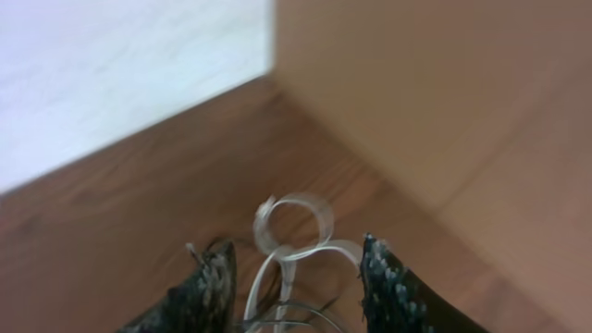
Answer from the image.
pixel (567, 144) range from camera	29.0cm
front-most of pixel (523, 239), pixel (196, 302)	Pixel (196, 302)
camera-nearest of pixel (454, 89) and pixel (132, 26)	Pixel (454, 89)
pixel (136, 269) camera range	38.1cm
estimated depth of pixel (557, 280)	36.5cm
